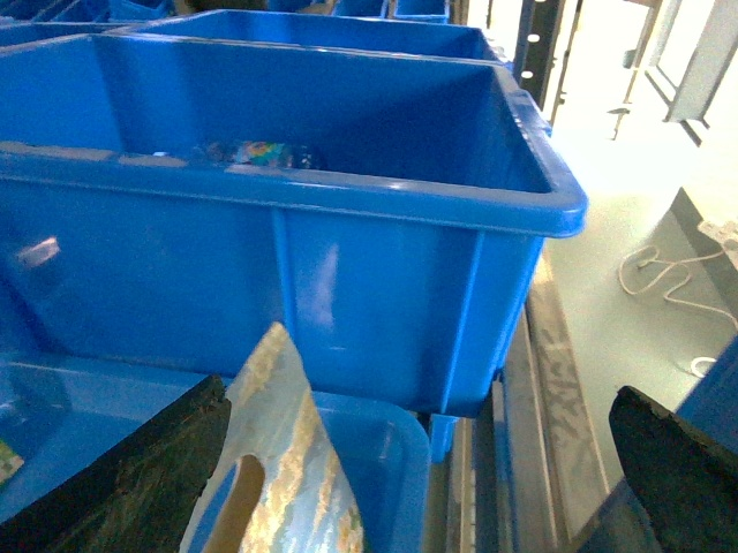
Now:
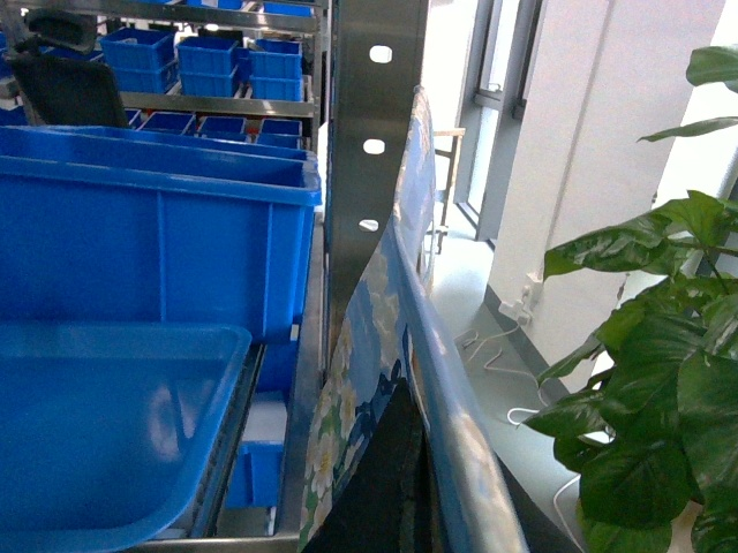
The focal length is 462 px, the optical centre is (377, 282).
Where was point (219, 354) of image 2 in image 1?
[380, 452]
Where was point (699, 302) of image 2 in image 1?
out of view
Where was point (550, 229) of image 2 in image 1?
out of view
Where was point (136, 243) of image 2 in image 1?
[247, 283]
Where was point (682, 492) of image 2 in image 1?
out of view
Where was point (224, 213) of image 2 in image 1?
[390, 243]
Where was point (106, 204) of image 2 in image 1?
[194, 225]
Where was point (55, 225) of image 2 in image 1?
[128, 253]
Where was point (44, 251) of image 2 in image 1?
[121, 287]
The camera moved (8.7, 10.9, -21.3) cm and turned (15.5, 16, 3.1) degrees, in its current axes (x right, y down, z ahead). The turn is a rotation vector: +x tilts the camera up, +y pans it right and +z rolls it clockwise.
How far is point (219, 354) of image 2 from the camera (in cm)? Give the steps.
Same point in image 1: (380, 452)
Lens distortion: small
Without the rotation = (380, 452) rotated by (-15.5, -16, -3.1) degrees = (252, 629)
Disparity in y = 629 − 354 = 275 px
Pixels from centre = 629 − 282 = 347 px
Depth = (focal length × move down − pixels from centre × move ahead) ÷ disparity = (462 × 10.9 − 347 × (-21.3)) ÷ 275 = (5035.8 − (-7391.1)) ÷ 275 = 12426.9 ÷ 275 = 45.2 cm
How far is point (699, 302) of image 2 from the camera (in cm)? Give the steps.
Same point in image 1: out of view, so can't triangulate
Depth by eye ≈ 91.4 cm
